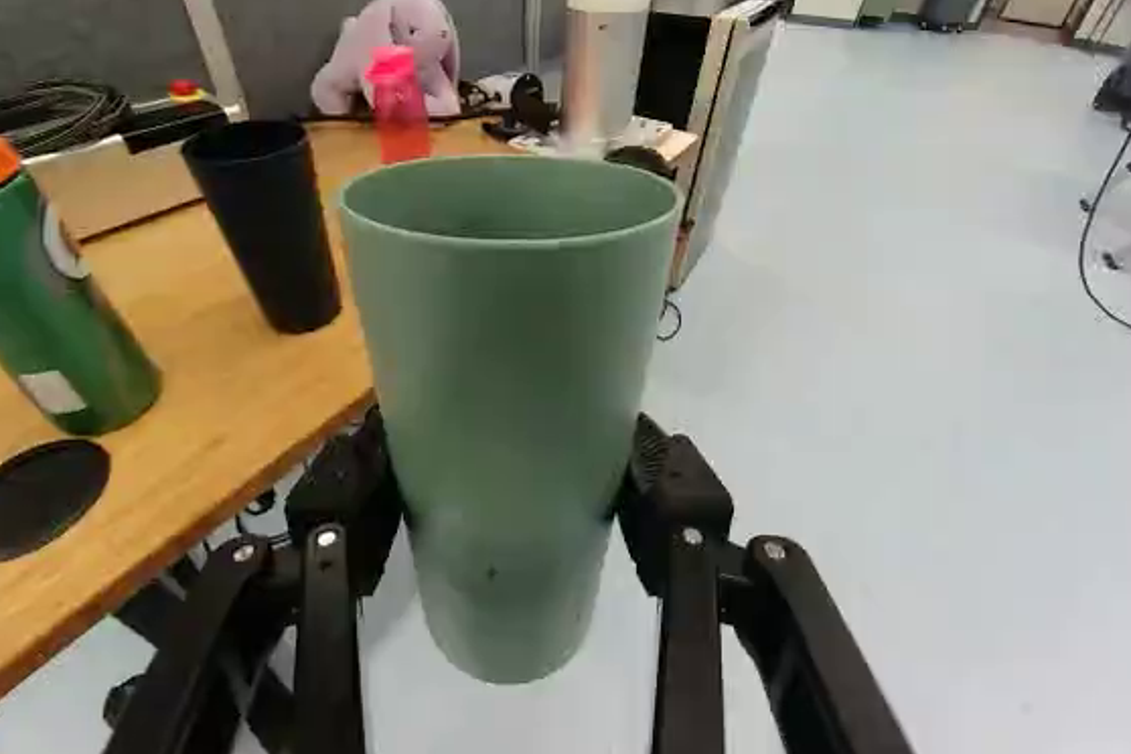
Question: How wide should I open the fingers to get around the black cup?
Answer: Approximately 7.5 cm.

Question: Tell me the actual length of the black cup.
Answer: Approximately 17.5 cm.

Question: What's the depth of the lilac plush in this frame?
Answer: Approximately 73.5 cm.

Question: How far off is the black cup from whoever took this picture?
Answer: Approximately 33.0 cm.

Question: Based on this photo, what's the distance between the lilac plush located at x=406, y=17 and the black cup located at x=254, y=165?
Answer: Approximately 54.2 cm.

